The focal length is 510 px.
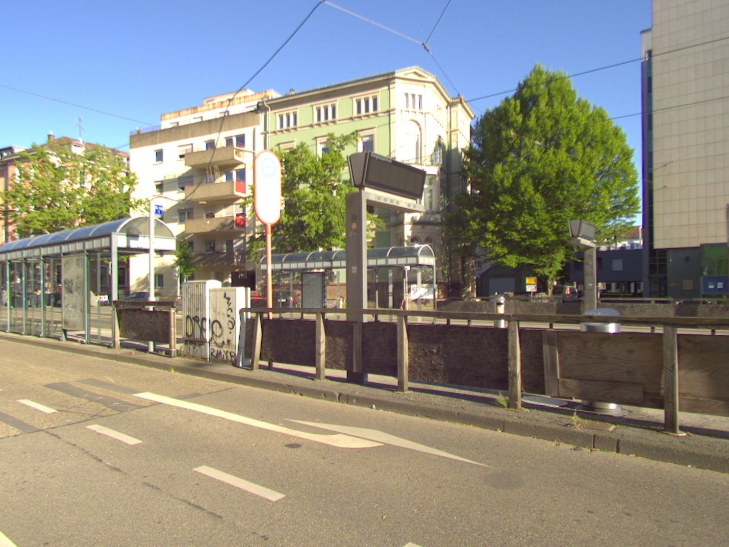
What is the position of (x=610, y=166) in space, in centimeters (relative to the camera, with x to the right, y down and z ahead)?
(1717, -731, 3755)

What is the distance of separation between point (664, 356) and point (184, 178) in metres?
43.8

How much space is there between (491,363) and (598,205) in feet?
109

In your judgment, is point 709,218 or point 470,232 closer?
point 470,232

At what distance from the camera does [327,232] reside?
32.7 meters

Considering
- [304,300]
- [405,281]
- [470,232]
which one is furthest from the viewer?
[470,232]

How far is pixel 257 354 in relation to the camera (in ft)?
26.7

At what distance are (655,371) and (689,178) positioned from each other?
35278 millimetres

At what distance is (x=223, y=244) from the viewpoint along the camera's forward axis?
137ft

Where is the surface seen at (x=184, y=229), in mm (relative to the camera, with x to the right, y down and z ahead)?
(-15815, -3751, 43467)

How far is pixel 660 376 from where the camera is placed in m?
4.91

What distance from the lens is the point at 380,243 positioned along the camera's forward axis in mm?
36289

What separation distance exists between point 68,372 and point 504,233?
2537 cm

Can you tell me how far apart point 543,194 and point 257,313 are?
2981 centimetres

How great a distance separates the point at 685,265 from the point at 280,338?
114 ft

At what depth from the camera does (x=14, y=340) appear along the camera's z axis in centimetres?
1335

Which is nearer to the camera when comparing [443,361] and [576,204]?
[443,361]

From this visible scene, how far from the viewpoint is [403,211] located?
8.42m

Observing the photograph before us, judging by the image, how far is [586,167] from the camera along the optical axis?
29934mm

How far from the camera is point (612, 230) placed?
1199 inches

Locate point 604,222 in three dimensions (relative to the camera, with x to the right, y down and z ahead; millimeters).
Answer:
(14726, -3034, 32857)

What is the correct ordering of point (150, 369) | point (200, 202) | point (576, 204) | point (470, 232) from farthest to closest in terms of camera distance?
point (200, 202), point (576, 204), point (470, 232), point (150, 369)
